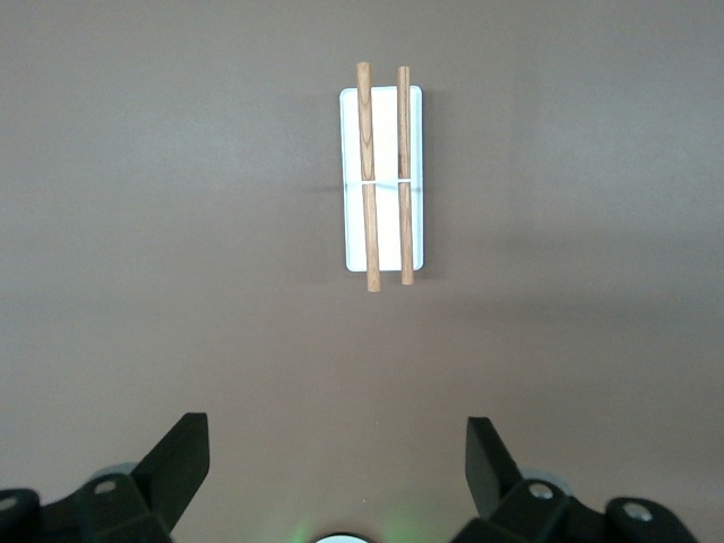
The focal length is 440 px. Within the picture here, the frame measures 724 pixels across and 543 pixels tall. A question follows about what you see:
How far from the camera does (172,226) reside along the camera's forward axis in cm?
61.6

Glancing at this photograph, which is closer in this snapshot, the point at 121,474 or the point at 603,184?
the point at 121,474

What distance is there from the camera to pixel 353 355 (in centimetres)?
64.4

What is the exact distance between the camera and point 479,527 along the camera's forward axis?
0.09 metres

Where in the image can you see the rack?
(382, 175)

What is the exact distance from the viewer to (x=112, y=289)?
0.64m

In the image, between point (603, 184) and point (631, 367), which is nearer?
point (603, 184)

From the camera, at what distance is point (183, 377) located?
66.0cm

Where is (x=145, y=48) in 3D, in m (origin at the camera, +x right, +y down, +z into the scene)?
(-0.289, -0.300, 0.570)

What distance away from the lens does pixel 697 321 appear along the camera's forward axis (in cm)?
61.2

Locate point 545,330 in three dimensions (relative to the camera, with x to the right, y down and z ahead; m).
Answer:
(0.257, 0.078, 0.624)

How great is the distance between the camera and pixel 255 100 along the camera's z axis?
57.8 cm

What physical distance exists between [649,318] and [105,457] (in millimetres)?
851

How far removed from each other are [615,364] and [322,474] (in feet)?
1.54

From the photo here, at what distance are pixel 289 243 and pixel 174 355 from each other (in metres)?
0.25

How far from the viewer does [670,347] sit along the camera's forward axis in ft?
2.04

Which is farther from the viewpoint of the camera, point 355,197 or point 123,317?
point 123,317

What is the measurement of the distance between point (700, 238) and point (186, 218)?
708mm
